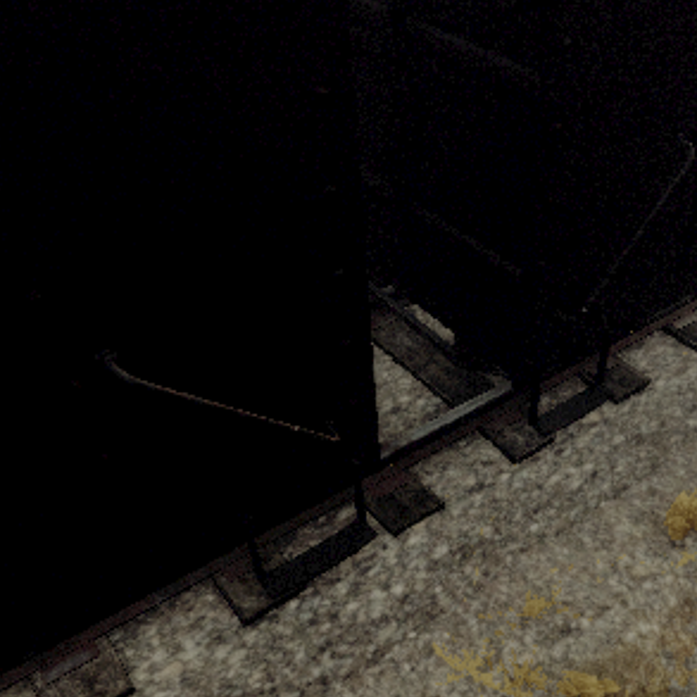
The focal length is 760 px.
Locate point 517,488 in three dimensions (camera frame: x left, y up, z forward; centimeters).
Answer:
(-117, -98, 499)

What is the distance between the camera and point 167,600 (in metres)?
4.55

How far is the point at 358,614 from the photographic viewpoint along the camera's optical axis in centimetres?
438

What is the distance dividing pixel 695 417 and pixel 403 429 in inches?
89.0

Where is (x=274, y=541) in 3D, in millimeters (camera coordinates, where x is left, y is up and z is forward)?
(421, -1227, 4752)

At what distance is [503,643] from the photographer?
166 inches

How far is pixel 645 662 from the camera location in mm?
4121

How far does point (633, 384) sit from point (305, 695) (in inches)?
131

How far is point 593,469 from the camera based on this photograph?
16.8 feet

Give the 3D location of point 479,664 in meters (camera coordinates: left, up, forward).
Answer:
(-0.76, -1.83, 4.12)

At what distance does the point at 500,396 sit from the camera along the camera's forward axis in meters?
5.39

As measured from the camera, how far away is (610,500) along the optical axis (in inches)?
197

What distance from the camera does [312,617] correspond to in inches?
171

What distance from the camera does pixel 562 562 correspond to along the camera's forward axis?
15.2 feet
